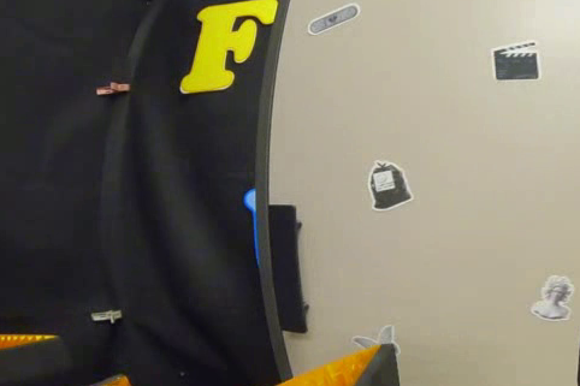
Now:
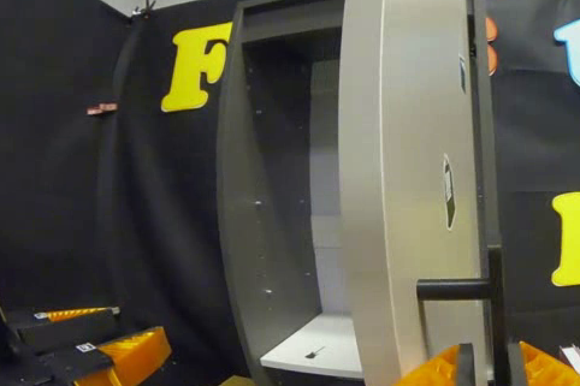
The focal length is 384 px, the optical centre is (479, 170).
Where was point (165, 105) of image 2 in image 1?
[184, 86]
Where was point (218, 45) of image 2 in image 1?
[248, 21]
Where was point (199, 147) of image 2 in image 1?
[220, 133]
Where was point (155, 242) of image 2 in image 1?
[171, 238]
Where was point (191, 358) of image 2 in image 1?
[204, 372]
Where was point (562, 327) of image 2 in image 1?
out of view
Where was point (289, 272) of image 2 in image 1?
hidden
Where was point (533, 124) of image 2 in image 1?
out of view
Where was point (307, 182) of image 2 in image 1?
hidden
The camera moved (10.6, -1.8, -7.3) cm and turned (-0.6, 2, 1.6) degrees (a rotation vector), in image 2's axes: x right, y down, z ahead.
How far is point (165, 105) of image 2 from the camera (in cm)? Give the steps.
In image 1: (184, 86)
Lens distortion: too large to triangulate
Depth: about 79.5 cm
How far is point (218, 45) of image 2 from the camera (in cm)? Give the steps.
In image 1: (248, 21)
Lens distortion: too large to triangulate
Depth: about 84.1 cm
